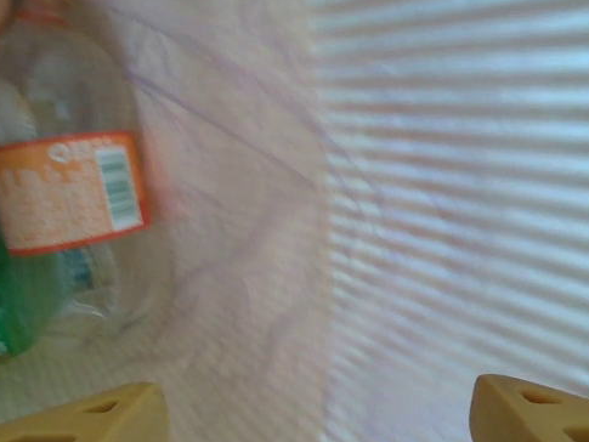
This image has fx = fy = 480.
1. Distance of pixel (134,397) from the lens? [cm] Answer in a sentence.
The camera is 8.4 cm from pixel (134,397).
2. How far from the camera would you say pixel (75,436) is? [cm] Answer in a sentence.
It's about 7.1 cm away.
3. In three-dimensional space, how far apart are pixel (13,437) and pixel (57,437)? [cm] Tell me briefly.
About 0.7 cm apart.
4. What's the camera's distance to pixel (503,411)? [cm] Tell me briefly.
Roughly 7.9 cm from the viewpoint.
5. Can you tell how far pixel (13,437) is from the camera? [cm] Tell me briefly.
Estimated at 7.2 cm.
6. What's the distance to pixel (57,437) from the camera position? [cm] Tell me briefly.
Looks like 7.2 cm.
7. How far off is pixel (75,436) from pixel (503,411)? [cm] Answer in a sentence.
They're about 6.9 cm apart.
